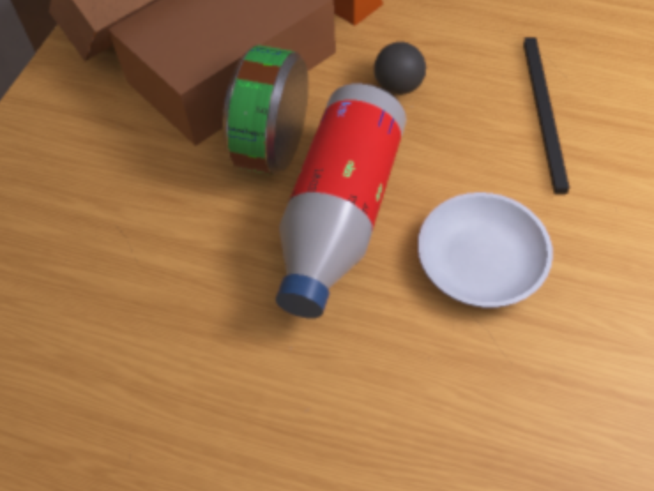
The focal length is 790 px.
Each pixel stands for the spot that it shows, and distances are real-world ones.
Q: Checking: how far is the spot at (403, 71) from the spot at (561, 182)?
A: About 138 millimetres
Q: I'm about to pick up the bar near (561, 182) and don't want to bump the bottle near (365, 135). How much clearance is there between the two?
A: About 103 millimetres
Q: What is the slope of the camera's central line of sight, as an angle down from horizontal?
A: About 58 deg
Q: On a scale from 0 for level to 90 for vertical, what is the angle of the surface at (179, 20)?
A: About 0 deg
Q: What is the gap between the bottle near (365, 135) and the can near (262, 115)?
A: About 16 millimetres
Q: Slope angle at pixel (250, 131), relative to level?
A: About 61 deg
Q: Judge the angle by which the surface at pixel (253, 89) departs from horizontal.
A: About 23 deg
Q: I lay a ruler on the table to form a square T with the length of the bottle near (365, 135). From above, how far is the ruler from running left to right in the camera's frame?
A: About 21 deg
